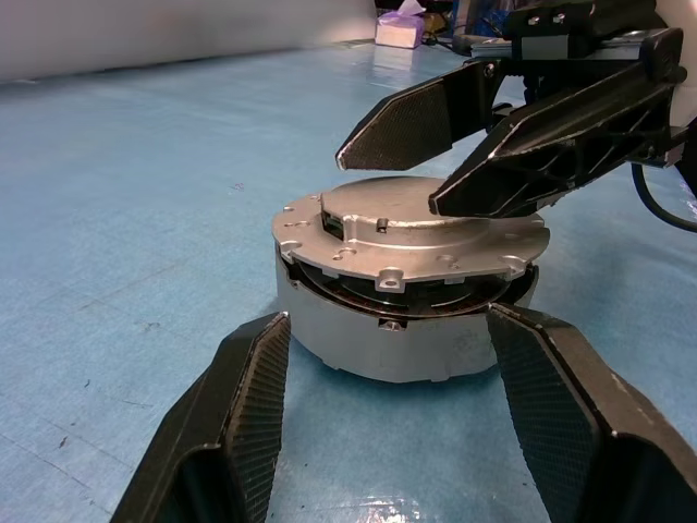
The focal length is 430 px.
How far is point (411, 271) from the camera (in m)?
0.12
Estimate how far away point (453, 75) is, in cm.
15.9
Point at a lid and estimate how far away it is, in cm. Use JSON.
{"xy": [414, 234], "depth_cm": 13.2}
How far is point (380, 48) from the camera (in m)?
0.94
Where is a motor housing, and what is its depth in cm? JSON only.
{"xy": [410, 326], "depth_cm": 12.2}
